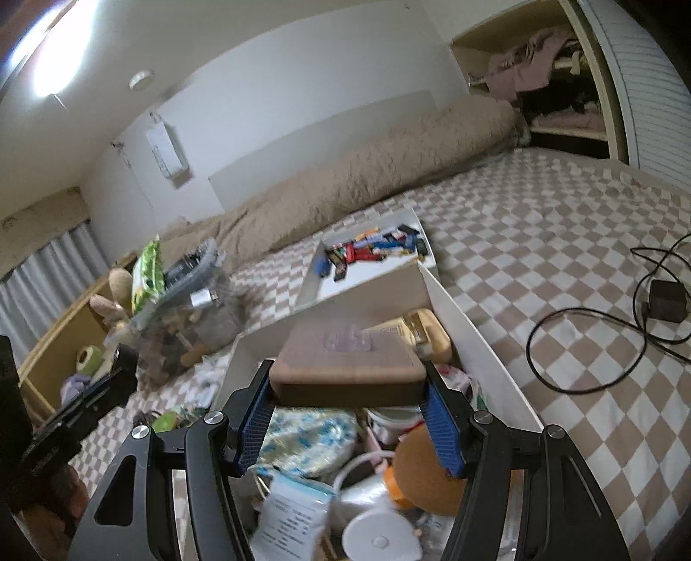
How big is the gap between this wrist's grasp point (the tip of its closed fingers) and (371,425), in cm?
13.4

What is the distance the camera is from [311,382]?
10.0 centimetres

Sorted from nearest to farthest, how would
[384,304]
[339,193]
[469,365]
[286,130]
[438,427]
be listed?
[438,427] < [469,365] < [384,304] < [339,193] < [286,130]

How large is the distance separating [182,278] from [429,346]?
20.11 inches

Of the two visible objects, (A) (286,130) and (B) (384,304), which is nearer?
(B) (384,304)

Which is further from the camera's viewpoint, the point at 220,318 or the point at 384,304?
the point at 220,318

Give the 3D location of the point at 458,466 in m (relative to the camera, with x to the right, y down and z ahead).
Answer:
(0.032, 0.049, 0.061)

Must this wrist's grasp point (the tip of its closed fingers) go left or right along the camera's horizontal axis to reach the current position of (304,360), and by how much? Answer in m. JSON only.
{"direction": "left", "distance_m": 0.020}

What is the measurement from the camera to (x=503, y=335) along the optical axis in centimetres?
29.7

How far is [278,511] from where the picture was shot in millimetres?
152

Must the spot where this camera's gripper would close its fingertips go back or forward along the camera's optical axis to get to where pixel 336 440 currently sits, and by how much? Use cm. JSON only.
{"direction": "forward", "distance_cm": 7.0}

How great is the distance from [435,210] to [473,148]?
0.373 meters

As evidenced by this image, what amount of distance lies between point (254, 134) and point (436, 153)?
806mm

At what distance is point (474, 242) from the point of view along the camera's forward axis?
490 millimetres

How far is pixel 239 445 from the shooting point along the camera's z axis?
0.220ft

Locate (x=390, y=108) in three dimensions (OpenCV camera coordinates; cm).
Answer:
(19.9, -88.7, 101.5)

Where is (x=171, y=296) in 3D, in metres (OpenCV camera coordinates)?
(-0.374, -0.001, 0.476)

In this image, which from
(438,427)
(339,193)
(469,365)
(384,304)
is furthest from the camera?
(339,193)

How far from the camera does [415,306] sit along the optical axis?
1.111 feet

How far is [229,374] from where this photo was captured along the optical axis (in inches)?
11.27

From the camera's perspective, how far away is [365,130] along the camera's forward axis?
3.487 feet

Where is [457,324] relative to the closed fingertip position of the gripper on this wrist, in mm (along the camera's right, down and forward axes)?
(102, -10, 107)

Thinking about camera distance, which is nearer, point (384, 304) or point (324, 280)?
point (384, 304)

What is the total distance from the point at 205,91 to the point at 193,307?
1091 mm

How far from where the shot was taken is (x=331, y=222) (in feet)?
3.041

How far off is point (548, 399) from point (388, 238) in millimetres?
518

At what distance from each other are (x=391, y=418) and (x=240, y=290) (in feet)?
2.379
